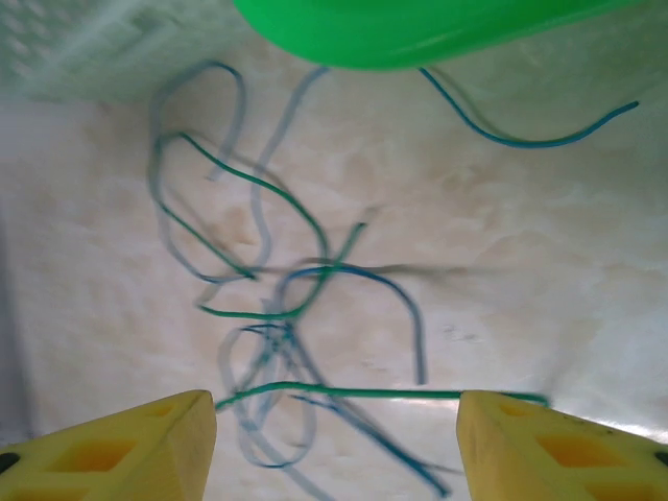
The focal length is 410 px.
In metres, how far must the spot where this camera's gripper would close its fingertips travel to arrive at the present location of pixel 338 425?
0.158

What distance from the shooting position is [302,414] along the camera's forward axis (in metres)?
0.255

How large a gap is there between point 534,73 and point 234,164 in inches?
6.94

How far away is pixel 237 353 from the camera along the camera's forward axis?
287 mm

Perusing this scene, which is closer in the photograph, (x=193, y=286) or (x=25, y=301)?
(x=193, y=286)

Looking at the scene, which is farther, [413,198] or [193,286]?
[193,286]

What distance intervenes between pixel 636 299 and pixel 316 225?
0.481 ft

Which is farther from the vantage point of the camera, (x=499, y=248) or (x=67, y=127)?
(x=67, y=127)

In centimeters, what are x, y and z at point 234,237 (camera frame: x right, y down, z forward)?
(-6.6, -1.2, 27.1)

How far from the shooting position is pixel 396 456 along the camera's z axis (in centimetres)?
21.6

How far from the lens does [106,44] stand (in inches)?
7.66

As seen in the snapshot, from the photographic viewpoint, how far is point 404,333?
0.666 feet

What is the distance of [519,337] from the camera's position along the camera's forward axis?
170 millimetres

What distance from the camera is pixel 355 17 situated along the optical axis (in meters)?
0.088

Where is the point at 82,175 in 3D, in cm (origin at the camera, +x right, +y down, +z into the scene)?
(-24.5, -7.7, 39.6)

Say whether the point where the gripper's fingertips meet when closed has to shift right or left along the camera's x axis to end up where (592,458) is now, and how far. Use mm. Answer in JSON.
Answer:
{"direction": "right", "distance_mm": 43}

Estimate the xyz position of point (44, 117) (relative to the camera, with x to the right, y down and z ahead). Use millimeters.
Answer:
(-307, -146, 430)

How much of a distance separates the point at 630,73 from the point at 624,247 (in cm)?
5.9

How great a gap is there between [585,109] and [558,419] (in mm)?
119

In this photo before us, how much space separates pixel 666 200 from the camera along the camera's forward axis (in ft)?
0.443

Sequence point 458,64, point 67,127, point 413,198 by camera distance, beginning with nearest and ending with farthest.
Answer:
point 458,64 → point 413,198 → point 67,127

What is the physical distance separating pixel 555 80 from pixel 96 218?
1.291 ft

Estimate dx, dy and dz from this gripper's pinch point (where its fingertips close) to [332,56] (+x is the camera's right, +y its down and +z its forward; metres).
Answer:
(-0.001, -0.081, 0.000)

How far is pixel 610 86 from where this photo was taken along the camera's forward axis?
140mm

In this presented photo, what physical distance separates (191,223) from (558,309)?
0.241 m

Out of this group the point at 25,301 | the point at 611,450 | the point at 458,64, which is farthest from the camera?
the point at 25,301

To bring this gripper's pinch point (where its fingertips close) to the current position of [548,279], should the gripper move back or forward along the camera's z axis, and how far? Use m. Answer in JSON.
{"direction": "forward", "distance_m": 0.067}
